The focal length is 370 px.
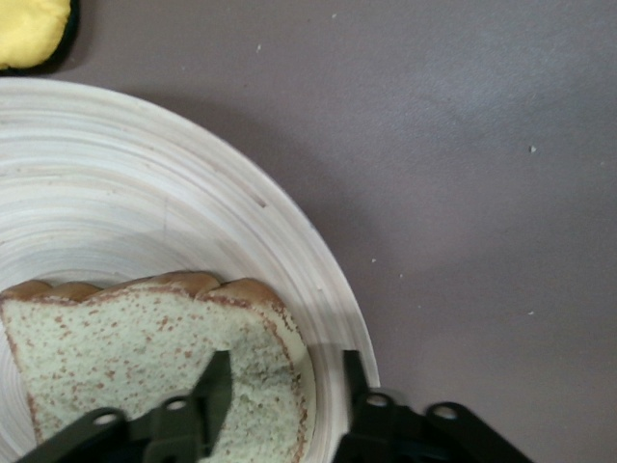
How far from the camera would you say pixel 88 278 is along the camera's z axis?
183 mm

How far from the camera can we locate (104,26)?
179 mm

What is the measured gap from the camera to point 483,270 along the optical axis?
0.650ft

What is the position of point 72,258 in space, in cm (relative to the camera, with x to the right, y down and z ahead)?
(-11.6, 1.2, 18.0)

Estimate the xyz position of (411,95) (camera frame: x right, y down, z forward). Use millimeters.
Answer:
(50, -68, 184)

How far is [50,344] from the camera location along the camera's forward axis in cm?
16.5

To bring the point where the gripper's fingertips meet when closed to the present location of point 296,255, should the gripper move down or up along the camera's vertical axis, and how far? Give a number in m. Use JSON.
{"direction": "up", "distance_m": 0.050}

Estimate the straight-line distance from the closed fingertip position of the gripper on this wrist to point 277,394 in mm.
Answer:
13

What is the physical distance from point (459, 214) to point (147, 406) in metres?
0.178

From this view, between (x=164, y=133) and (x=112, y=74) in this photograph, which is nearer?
(x=164, y=133)

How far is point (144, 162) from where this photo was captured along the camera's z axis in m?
0.153

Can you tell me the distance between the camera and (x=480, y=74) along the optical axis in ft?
0.599

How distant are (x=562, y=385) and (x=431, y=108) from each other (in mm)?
170

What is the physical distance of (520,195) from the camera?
192 mm

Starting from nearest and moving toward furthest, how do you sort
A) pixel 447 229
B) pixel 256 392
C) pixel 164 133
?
pixel 164 133 < pixel 256 392 < pixel 447 229

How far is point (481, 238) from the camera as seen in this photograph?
19.6 centimetres

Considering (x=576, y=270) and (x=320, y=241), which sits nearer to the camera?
(x=320, y=241)

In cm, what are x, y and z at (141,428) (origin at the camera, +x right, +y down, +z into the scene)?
(-5.1, 5.8, 11.0)

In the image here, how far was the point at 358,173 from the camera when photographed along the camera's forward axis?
191 mm

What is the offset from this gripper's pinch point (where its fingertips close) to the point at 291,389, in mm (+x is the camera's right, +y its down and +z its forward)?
(2, 10, 2)

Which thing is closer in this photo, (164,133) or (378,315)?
(164,133)

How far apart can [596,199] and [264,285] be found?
17.5cm

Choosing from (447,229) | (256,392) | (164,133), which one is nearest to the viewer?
(164,133)

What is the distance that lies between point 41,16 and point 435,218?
0.207 meters

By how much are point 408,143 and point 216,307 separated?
122 mm

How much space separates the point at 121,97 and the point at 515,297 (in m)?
0.210

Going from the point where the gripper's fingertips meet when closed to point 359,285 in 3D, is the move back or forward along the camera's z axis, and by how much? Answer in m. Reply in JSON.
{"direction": "forward", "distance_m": 0.036}
